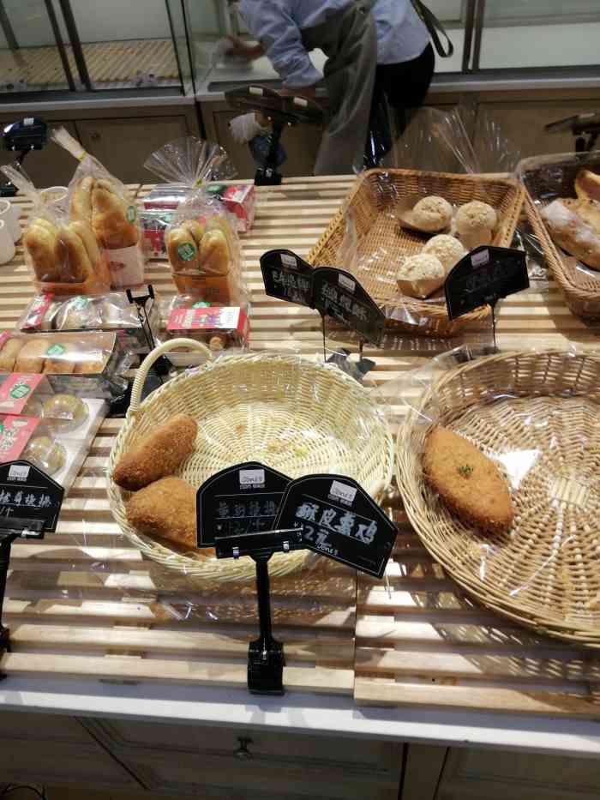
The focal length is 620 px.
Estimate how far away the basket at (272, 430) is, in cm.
76.7
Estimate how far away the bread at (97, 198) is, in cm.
111.1
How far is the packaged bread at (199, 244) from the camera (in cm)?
108.7
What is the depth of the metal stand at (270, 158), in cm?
138.5
